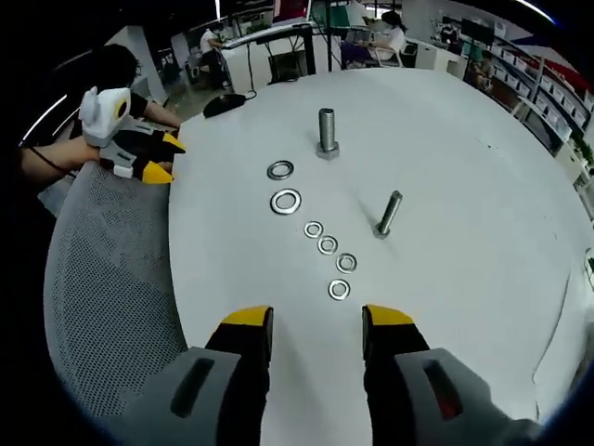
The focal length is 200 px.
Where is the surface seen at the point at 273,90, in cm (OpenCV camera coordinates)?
(-9.4, -34.3, 42.6)

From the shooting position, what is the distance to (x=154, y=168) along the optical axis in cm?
20.1

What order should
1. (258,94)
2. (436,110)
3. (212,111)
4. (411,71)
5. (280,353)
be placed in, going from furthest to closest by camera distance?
1. (411,71)
2. (258,94)
3. (212,111)
4. (436,110)
5. (280,353)

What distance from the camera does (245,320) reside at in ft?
0.295

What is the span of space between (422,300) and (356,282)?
0.218 feet

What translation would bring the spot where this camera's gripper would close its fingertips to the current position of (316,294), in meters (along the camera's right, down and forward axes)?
(-0.005, 0.008, 0.036)

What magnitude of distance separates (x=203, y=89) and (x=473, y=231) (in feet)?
15.428

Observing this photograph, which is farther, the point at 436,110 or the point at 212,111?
the point at 212,111

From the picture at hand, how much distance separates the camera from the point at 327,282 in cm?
16.8

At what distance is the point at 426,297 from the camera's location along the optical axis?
0.486 feet

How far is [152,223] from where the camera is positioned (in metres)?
0.233

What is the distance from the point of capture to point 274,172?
24.7 cm

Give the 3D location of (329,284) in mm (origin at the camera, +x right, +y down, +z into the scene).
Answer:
(18, 56, 167)

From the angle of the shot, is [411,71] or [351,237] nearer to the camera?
[351,237]

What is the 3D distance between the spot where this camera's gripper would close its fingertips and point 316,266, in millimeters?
52

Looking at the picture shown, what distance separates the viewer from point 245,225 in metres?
0.209

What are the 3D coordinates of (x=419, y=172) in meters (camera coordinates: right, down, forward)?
(0.148, -0.066, 0.227)

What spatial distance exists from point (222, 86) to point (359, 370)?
4.108 meters

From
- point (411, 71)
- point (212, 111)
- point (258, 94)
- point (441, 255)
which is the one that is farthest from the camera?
point (411, 71)

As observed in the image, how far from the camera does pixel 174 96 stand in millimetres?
3154

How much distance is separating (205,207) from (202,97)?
3.804 metres

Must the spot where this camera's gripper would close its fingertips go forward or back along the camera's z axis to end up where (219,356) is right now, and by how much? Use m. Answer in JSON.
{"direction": "back", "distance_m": 0.070}

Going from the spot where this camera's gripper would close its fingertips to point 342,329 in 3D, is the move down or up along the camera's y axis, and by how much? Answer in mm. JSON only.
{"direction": "down", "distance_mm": 35}

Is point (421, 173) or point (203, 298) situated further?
point (421, 173)

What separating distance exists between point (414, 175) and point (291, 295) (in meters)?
0.206

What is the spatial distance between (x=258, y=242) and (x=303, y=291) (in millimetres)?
69

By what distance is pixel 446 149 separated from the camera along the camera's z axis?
251 millimetres
